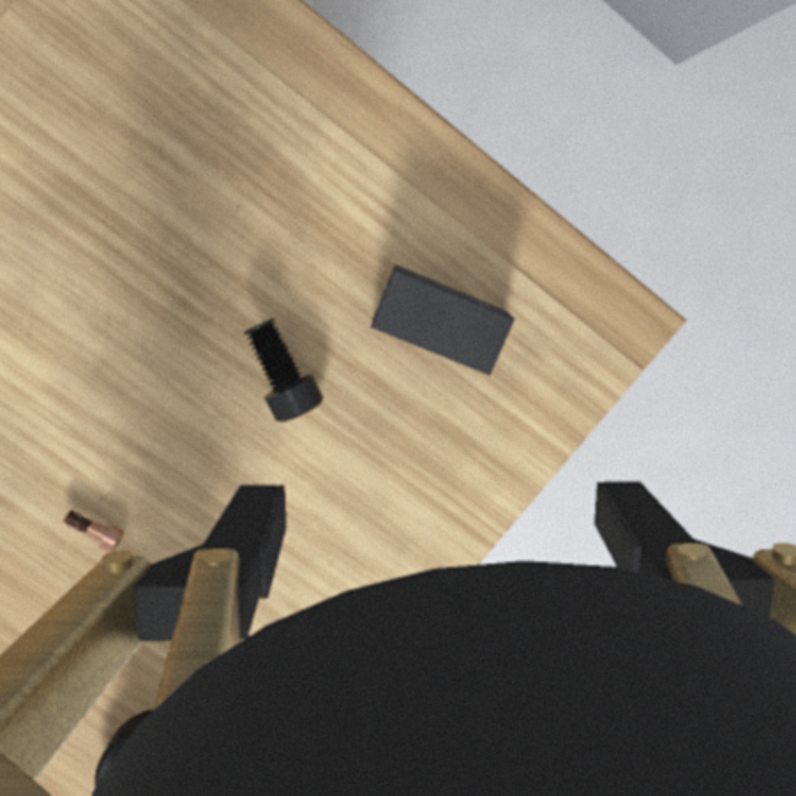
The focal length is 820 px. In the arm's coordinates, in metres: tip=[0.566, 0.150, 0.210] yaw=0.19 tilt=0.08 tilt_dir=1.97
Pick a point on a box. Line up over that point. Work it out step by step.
Box: at (442, 320)
Where the gripper would land: (417, 317)
Error right in the picture ≈ 0.014 m
Error up in the picture ≈ -0.002 m
Picture right, in the arm's axes = (cos(yaw), sin(yaw)) = (cos(0.19), sin(0.19)) = (0.982, 0.189)
Picture up, in the arm's axes = (-sin(yaw), cos(yaw)) = (-0.189, 0.982)
Move = error right × picture right + error up × picture up = 0.014 × (0.982, 0.189) + (-0.002) × (-0.189, 0.982) = (0.014, 0.001) m
Goal = tip + move = (0.566, 0.150) + (0.014, 0.001) = (0.580, 0.151) m
Length of the move = √(0.014² + 0.001²) = 0.014 m
Lined up to begin with (within 0.02 m)? 0.014 < 0.02, so yes
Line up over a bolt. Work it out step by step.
Bolt: at (283, 375)
Where the gripper would land: (417, 317)
Error right in the picture ≈ -0.075 m
Error up in the picture ≈ -0.034 m
Picture right, in the arm's axes = (cos(yaw), sin(yaw)) = (cos(0.19), sin(0.19)) = (0.982, 0.189)
Picture up, in the arm's axes = (-sin(yaw), cos(yaw)) = (-0.189, 0.982)
Move = error right × picture right + error up × picture up = -0.075 × (0.982, 0.189) + (-0.034) × (-0.189, 0.982) = (-0.067, -0.048) m
Goal = tip + move = (0.566, 0.150) + (-0.067, -0.048) = (0.499, 0.102) m
Length of the move = √((-0.067)² + (-0.048)²) = 0.082 m
Lined up to begin with (within 0.02 m)? 0.082 ≥ 0.02, so no
